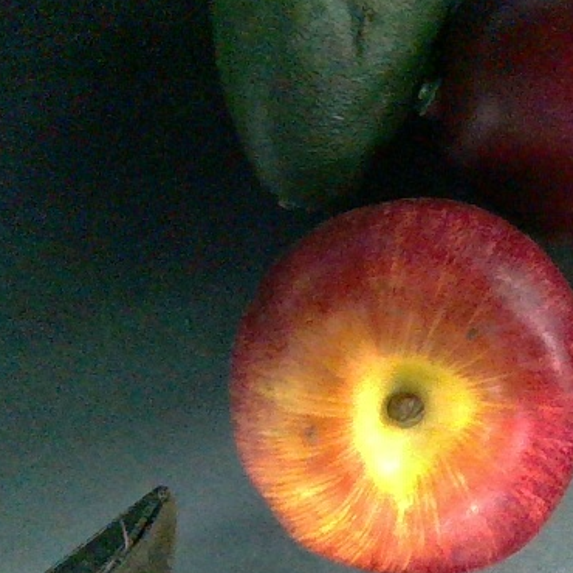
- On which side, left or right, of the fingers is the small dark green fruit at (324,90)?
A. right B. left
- B. left
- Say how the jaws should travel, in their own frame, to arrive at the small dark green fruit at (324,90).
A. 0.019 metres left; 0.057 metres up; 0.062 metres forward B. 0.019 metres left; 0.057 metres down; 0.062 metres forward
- A. 0.019 metres left; 0.057 metres up; 0.062 metres forward
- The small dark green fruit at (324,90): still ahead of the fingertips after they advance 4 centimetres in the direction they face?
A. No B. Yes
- B. Yes
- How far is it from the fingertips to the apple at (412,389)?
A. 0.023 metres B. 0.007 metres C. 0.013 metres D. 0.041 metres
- A. 0.023 metres
